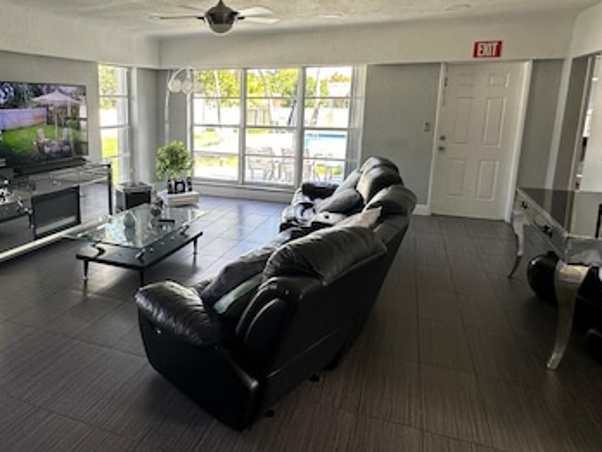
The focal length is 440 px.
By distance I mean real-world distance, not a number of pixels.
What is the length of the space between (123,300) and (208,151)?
4.30m

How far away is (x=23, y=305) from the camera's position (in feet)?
10.1

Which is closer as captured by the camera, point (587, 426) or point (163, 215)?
point (587, 426)

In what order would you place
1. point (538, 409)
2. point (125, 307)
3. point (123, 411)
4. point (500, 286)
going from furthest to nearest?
point (500, 286) > point (125, 307) > point (538, 409) > point (123, 411)

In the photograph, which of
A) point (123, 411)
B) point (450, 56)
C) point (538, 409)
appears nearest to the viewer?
point (123, 411)

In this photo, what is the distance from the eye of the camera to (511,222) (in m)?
6.20

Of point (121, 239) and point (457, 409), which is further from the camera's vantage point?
point (121, 239)

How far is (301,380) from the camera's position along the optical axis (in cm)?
239

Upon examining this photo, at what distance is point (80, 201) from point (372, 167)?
3354 millimetres

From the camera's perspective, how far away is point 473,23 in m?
5.64

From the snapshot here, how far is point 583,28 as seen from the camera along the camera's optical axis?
16.7 ft

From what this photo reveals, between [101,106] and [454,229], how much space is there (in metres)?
4.98

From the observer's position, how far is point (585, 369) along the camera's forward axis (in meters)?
3.05

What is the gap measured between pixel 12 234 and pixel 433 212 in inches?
207

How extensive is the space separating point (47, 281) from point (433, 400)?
9.91 ft

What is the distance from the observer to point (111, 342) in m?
2.76

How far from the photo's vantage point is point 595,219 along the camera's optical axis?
124 inches

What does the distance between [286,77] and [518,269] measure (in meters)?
3.94

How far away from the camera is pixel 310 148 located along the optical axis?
6798 mm

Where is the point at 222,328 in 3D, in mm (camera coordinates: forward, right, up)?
(2047, -382, -460)

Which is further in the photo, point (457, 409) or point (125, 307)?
point (125, 307)

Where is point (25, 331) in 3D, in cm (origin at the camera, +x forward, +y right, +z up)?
(275, -186, -71)

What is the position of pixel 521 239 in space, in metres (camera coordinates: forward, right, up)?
(4.56, 1.94, -0.09)
